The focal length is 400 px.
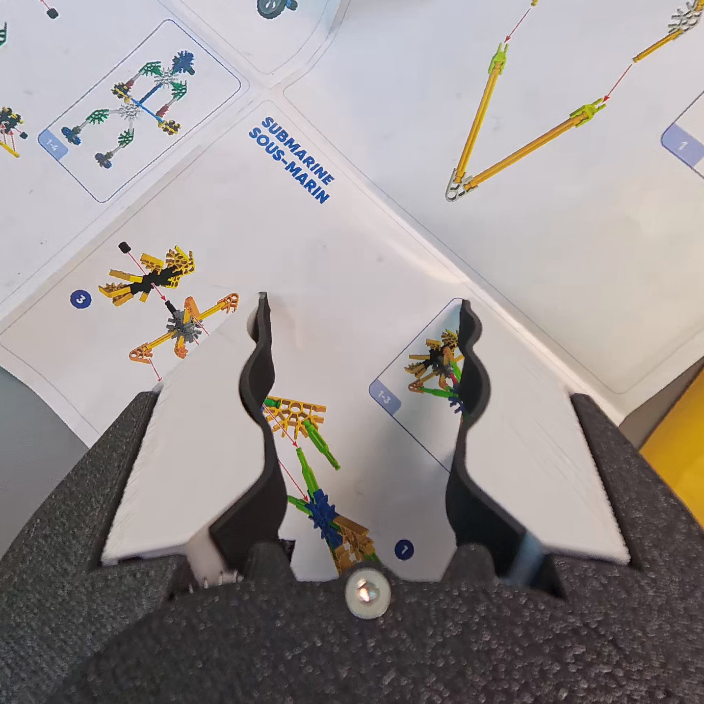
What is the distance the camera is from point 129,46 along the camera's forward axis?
0.164m

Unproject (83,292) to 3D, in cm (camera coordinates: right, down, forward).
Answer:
(-10.3, -2.4, 15.6)

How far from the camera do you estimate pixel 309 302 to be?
15.5 cm

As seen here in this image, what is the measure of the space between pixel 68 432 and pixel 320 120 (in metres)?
0.155

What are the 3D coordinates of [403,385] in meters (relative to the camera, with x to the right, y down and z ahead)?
(0.020, 0.012, 0.151)

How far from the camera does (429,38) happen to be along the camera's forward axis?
143 millimetres

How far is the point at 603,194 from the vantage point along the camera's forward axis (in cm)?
12.8

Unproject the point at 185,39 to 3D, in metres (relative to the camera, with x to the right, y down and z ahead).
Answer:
(-0.069, -0.132, 0.164)

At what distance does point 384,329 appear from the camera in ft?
0.502

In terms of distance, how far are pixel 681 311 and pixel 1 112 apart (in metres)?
0.267

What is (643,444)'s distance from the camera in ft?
0.460

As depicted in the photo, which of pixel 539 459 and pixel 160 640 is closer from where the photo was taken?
pixel 160 640

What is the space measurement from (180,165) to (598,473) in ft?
0.572

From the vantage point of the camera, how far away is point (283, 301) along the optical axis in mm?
155

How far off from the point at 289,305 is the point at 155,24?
0.435 feet

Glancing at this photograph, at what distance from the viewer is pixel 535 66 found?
0.424ft

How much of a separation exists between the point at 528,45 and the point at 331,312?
11.5 cm

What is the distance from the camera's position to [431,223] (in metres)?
0.155

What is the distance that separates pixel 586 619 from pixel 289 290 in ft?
0.430
